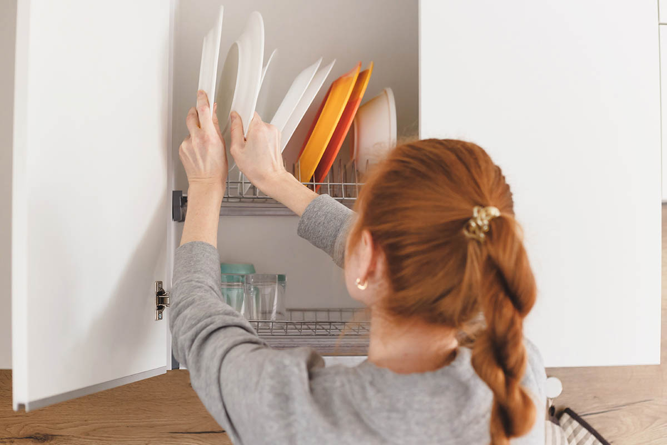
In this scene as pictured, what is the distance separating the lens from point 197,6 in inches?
43.5

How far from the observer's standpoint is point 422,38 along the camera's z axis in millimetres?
903

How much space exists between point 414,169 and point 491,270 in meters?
0.14

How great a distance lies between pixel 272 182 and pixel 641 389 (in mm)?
1174

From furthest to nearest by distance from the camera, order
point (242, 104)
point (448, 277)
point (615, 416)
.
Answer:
point (615, 416) → point (242, 104) → point (448, 277)

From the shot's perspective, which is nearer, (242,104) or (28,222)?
(28,222)

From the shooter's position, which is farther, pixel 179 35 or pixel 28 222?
pixel 179 35

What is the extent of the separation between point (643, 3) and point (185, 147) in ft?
2.82

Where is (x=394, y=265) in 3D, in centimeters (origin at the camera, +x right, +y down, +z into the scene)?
(7, 5, 57)

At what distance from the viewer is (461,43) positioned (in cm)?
90

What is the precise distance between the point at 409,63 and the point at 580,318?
2.06 ft

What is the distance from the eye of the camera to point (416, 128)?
1077 millimetres

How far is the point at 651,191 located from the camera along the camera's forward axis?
3.04ft

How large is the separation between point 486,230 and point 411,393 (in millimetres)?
195

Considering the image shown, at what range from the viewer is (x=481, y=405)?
22.2 inches

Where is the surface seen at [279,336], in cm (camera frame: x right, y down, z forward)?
(-10, 20, 90)

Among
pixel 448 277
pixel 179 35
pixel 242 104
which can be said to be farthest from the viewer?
pixel 179 35

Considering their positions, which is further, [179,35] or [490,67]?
[179,35]

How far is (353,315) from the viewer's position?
112 centimetres

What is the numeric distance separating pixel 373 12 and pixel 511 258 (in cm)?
79

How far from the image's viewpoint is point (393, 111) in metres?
0.95

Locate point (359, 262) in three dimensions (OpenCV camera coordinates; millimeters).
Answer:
(31, 48, 610)

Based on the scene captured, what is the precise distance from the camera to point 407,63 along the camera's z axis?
1.13 metres
